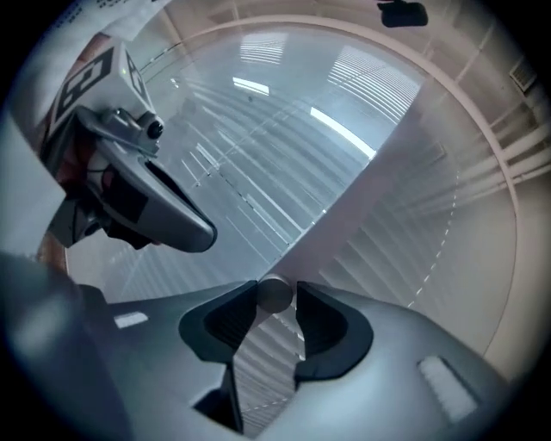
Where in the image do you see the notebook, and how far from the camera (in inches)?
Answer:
Not in this picture
Can the camera see the grey rod right now? Answer yes or no.
Answer:
Yes
